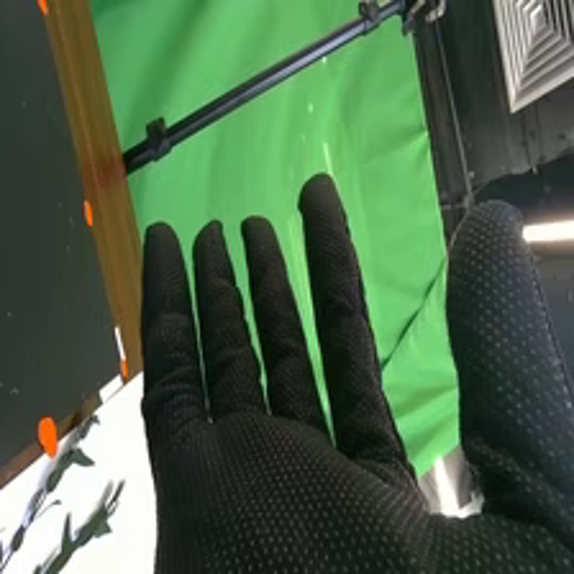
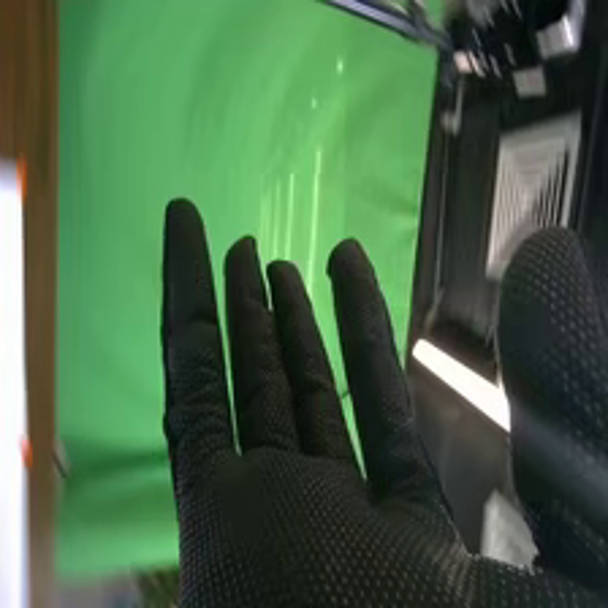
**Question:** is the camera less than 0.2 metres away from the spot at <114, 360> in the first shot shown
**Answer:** no

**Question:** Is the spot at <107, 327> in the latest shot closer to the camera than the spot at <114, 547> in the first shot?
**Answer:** no

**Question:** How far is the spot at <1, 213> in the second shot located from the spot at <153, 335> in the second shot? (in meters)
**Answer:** 0.976 metres

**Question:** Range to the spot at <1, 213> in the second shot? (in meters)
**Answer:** 0.268 metres

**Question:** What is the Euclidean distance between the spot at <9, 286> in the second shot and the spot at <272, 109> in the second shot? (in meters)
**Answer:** 1.015 metres

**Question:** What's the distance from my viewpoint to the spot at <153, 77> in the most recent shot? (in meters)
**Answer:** 1.058 metres

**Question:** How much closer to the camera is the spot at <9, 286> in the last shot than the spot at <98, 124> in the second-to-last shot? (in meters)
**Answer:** 0.109 metres

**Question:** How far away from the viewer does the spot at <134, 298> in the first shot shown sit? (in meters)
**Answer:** 0.396 metres

